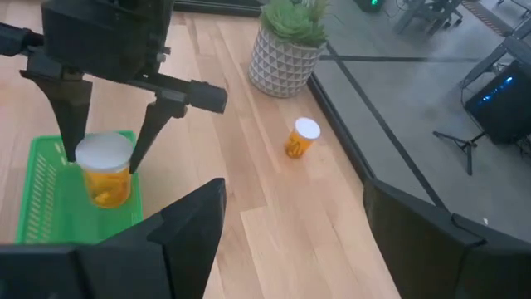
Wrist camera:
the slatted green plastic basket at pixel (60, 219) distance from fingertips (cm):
34.9
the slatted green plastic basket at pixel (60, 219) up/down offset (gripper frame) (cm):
14.0 down
